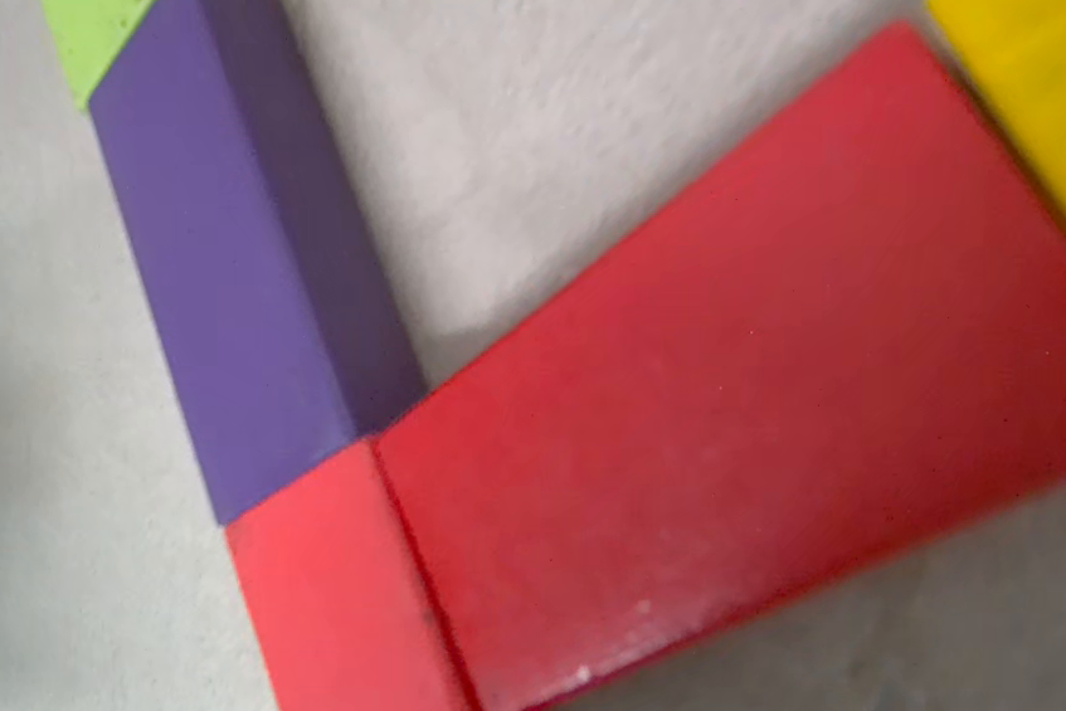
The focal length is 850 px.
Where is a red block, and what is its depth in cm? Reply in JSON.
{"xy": [847, 350], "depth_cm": 6.2}
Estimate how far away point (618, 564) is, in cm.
7.3
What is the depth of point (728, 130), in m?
0.080
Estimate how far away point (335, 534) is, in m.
0.094
